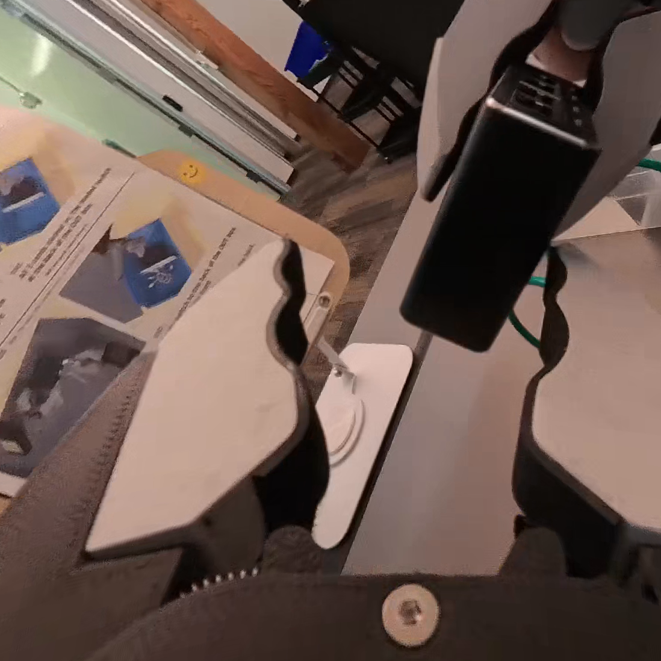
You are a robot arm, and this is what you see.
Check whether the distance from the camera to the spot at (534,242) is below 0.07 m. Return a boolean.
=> false
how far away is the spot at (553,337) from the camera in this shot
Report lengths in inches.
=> 3.6 in, roughly.
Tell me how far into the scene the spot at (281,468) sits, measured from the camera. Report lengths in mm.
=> It's 74 mm away.
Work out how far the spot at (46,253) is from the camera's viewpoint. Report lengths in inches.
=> Around 18.4 in.
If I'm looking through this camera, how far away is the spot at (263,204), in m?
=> Its depth is about 0.506 m.
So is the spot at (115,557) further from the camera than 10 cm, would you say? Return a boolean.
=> false
